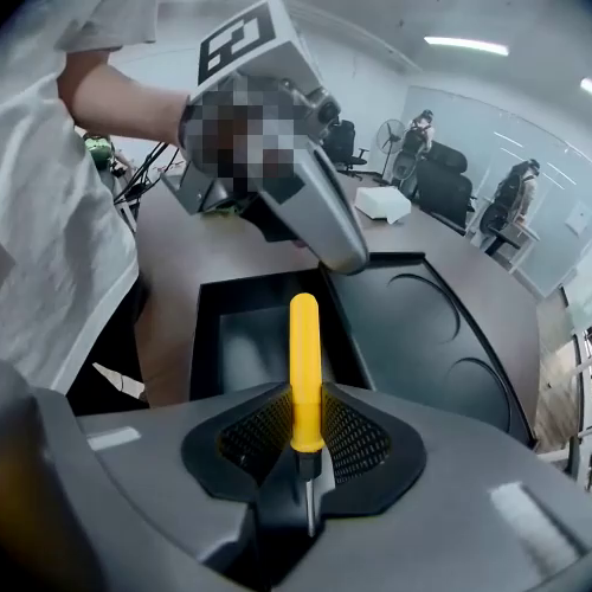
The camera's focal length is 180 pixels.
1. Width across the yellow handle, please. Answer in a sentence.
The yellow handle measures 2.0 centimeters across.
